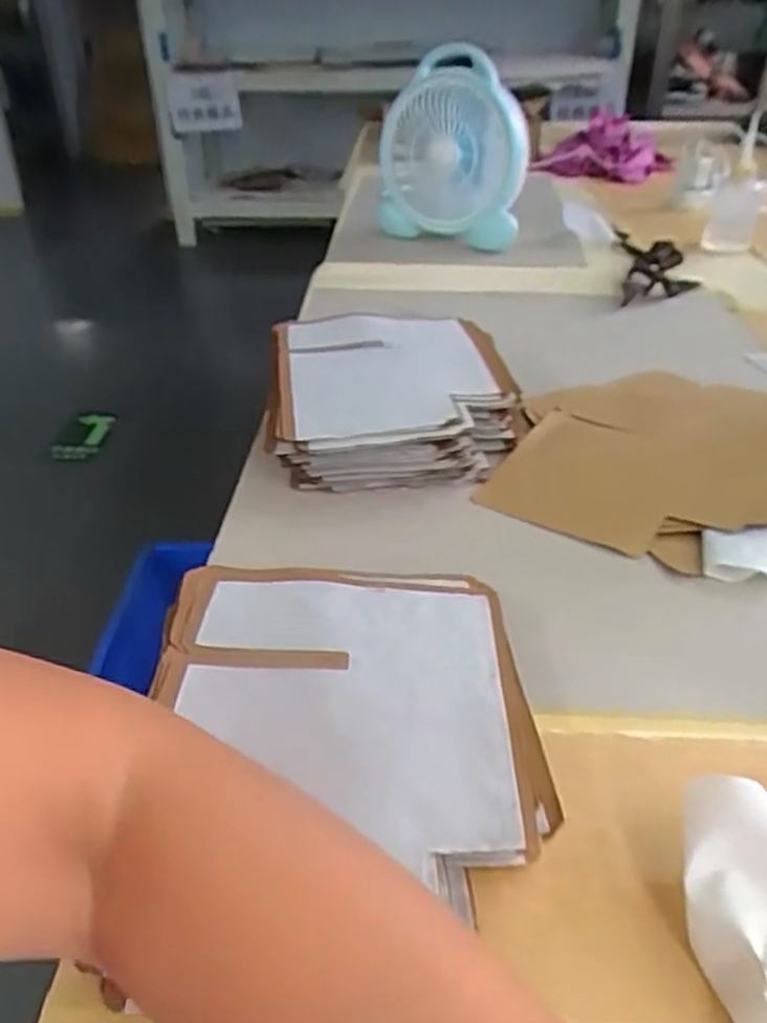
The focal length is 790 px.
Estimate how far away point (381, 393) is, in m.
0.698
